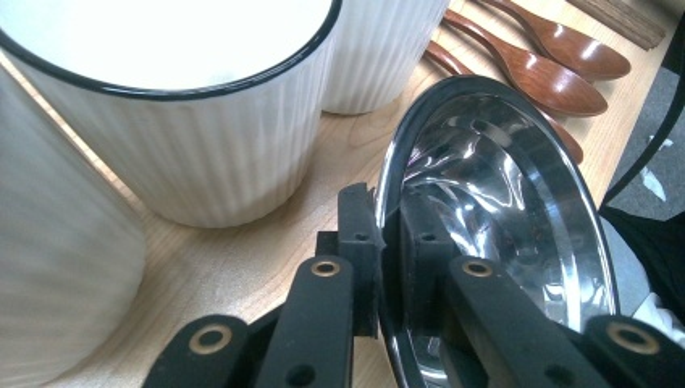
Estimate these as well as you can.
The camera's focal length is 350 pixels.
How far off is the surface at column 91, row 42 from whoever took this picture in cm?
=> 11.6 cm
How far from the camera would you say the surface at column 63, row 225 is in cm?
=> 8.6 cm
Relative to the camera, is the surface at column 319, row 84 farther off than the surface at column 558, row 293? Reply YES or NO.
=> NO
